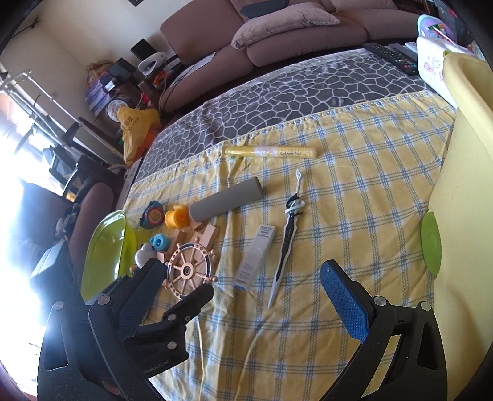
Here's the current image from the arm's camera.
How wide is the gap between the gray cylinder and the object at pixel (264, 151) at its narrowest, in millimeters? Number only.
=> 48
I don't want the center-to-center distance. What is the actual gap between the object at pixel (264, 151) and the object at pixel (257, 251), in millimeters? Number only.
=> 94
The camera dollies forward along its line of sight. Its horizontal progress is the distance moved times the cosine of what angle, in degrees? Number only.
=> 49
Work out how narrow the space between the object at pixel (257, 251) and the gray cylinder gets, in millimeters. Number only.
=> 34
